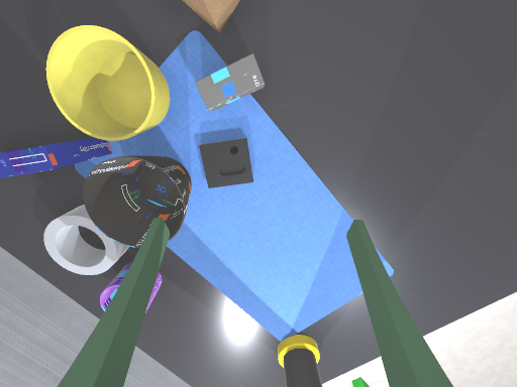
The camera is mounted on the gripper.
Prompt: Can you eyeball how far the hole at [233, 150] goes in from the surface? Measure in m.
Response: 0.008

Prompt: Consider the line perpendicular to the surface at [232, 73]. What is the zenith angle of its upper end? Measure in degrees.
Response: 0

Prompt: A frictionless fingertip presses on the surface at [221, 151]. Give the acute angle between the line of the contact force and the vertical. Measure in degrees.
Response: 0

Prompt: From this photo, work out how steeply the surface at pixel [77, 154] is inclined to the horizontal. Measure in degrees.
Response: 90

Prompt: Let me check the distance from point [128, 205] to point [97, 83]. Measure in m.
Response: 0.175

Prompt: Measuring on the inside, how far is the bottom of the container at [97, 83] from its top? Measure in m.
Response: 0.066

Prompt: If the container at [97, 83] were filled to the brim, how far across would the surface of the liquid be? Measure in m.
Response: 0.111

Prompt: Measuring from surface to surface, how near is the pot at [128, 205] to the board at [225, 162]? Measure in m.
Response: 0.025

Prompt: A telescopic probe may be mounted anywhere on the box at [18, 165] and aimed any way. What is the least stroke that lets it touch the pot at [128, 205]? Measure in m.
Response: 0.028

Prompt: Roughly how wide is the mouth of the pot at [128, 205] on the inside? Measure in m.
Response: 0.118

